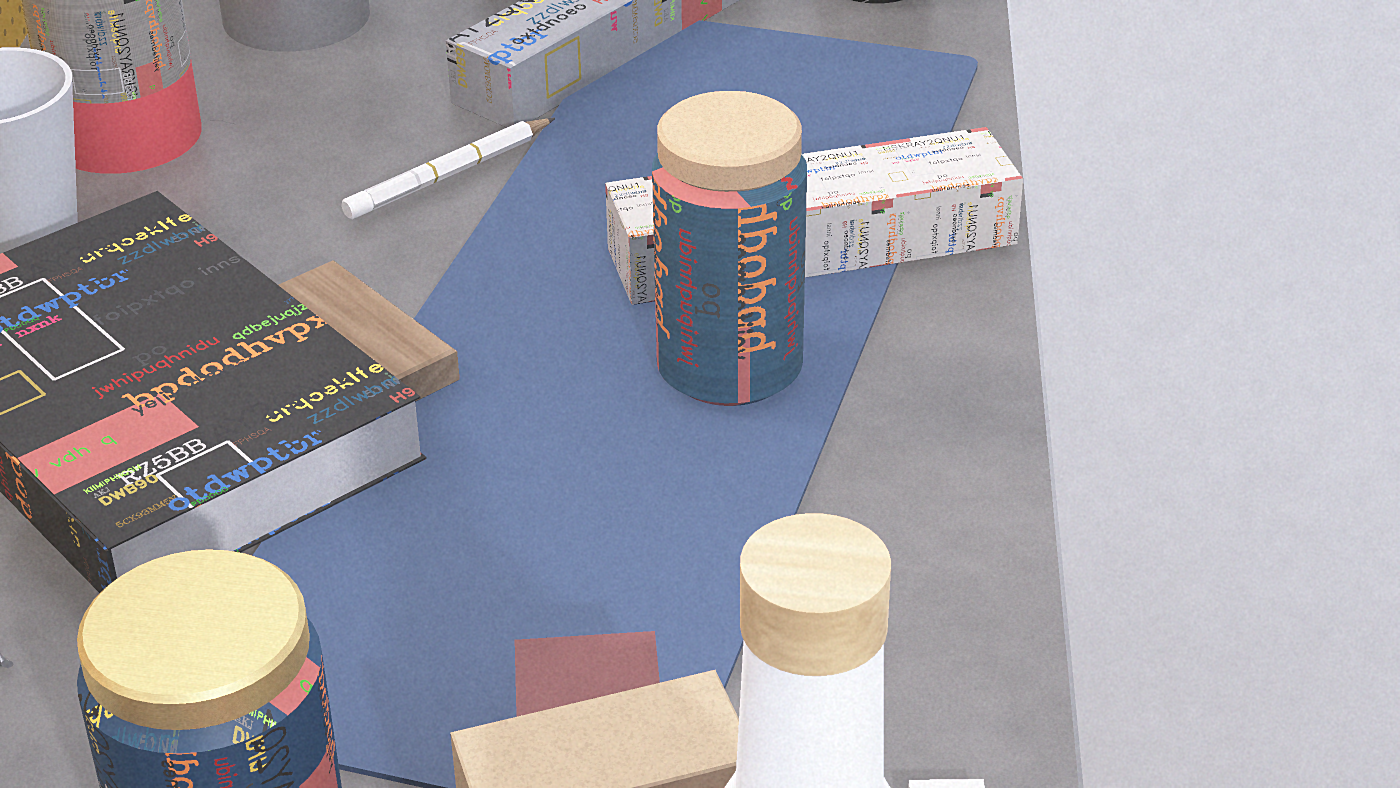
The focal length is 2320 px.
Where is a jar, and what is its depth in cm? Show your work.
Position in the image: (205, 678)
Endpoints: (79, 669), (323, 669)
Size in pixels = 323 - 79 = 244 px
True size ~ 7.5 cm
Distance from the camera = focal length * true size / size in pixels = 2320 * 7.5 / 244 = 71.3 cm
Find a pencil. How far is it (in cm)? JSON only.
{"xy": [441, 167], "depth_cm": 113.5}
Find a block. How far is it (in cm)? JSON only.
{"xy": [377, 327], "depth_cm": 101.0}
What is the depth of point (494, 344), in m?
1.030
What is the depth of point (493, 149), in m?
1.152
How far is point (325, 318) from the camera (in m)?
1.016
